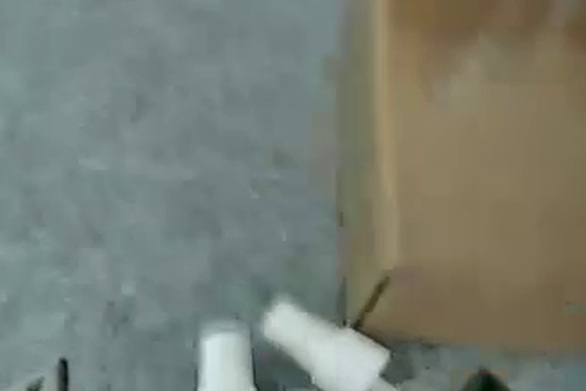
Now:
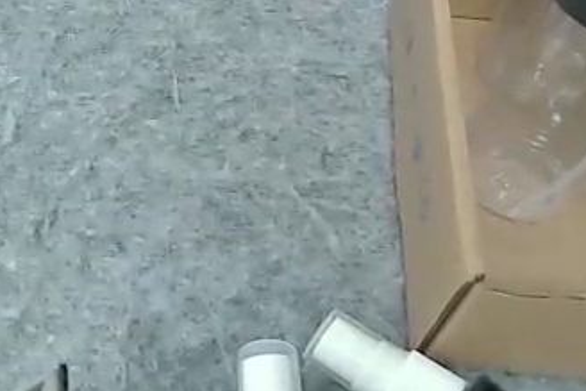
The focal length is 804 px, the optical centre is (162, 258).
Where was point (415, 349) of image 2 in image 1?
[349, 325]
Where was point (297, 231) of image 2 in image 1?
[252, 224]
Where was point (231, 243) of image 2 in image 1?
[195, 235]
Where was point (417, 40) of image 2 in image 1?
[359, 58]
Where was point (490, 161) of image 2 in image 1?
[424, 164]
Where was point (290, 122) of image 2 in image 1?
[250, 127]
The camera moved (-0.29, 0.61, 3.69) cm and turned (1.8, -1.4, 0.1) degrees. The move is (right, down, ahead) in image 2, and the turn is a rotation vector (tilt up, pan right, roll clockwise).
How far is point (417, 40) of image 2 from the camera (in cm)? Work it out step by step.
Match in image 1: (359, 58)
Lens distortion: small
With the camera's turn undone = (359, 58) rotated by (-1.8, 1.4, -0.1) degrees = (378, 83)
Shift in y = 83 - 40 = 43 px
Pixels from centre = 83 - 258 = -175 px
Depth = (focal length * move down - pixels from centre * move ahead) / shift = (804 * 0.61 - (-175) * 3.69) / 43 = (490.44 - (-645.75)) / 43 = 1136.19 / 43 = 26.4 cm
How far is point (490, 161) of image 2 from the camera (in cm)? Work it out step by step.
Match in image 1: (424, 164)
Lens distortion: small
With the camera's turn undone = (424, 164) rotated by (-1.8, 1.4, -0.1) degrees = (445, 188)
Shift in x = 445 - 490 = -45 px
Pixels from centre = 445 - 162 = 283 px
Depth = (focal length * move right - pixels from centre * move ahead) / shift = (804 * (-0.29) - 283 * 3.69) / (-45) = (-233.16 - 1044.27) / (-45) = -1277.43 / (-45) = 28.4 cm
